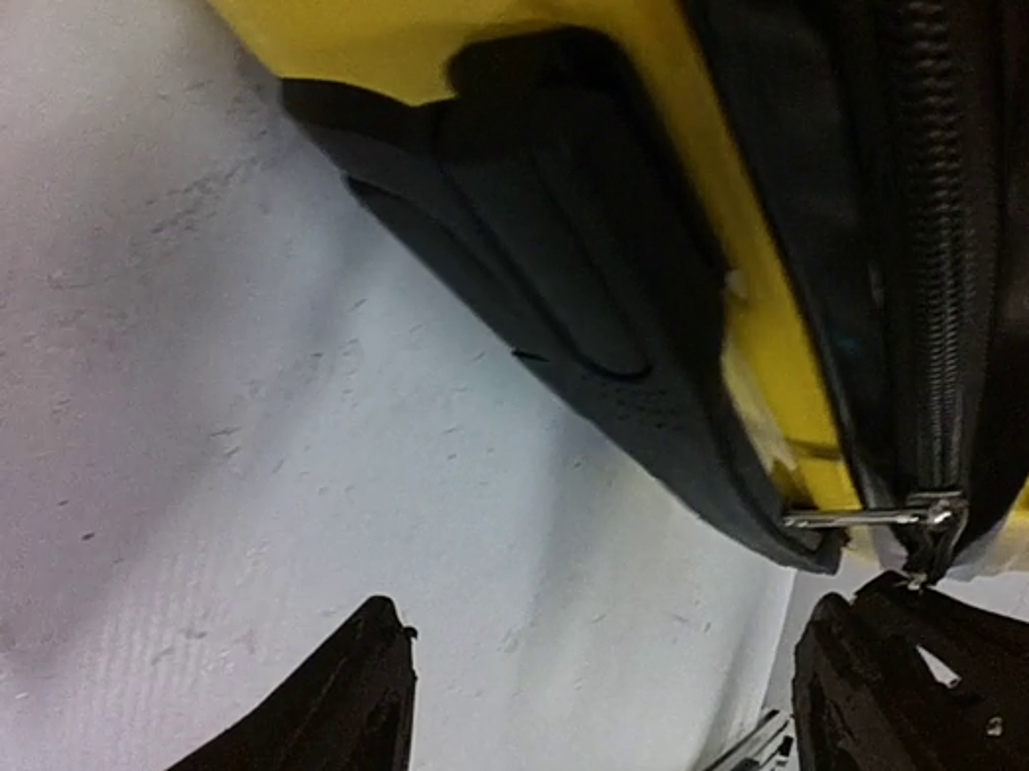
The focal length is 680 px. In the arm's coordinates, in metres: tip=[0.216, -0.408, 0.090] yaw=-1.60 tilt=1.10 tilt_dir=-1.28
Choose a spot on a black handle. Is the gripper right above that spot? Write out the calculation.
Black handle: pixel (553, 260)
Where the gripper would land: (272, 495)
Error right in the picture ≈ -0.009 m, ignoring height (the point only appears right of the landing spot because of the viewpoint)
Error up in the picture ≈ 0.058 m
Picture right, in the arm's axes = (cos(yaw), sin(yaw)) = (cos(-1.60), sin(-1.60)) = (-0.029, -1.000)
Picture up, in the arm's axes = (-sin(yaw), cos(yaw)) = (1.000, -0.029)
Move = error right * picture right + error up * picture up = -0.009 * (-0.029, -1.000) + 0.058 * (1.000, -0.029) = (0.058, 0.007) m
New position = tip + move = (0.216, -0.408) + (0.058, 0.007) = (0.274, -0.401) m
Length of the move = sqrt(0.058^2 + 0.007^2) = 0.058 m
Lined up (within 0.02 m)? 0.058 >= 0.02, so no
